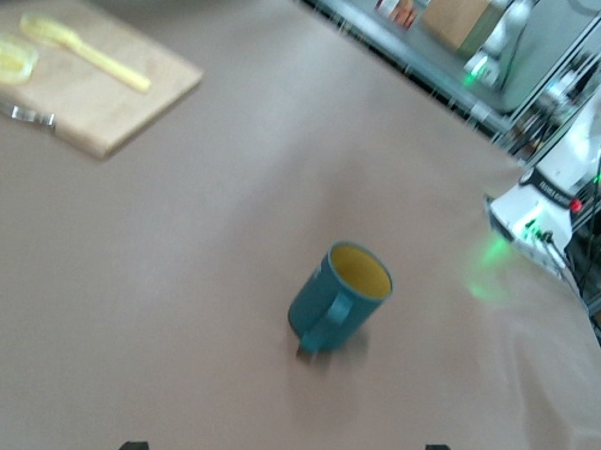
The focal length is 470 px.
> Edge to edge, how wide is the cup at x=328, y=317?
72 mm
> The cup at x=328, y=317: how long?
122 mm
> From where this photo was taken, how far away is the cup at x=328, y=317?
446 mm
